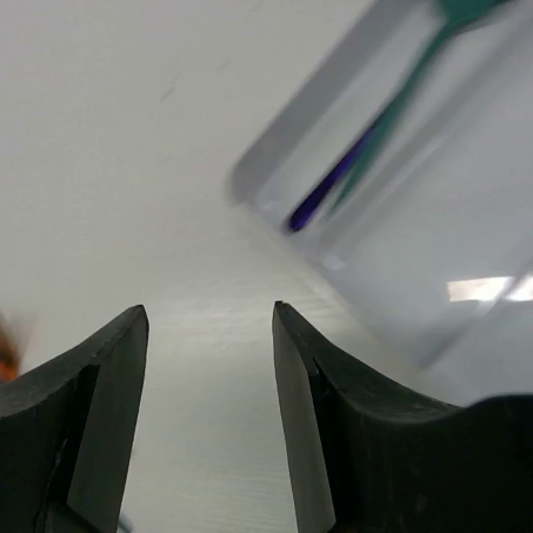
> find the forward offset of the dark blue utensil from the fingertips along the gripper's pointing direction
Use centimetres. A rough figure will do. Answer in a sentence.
Ignoring sideways offset, the dark blue utensil is ahead of the fingertips along the approach axis by 12 centimetres.
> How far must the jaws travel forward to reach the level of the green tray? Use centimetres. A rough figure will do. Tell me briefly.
There isn't a green tray in this view.
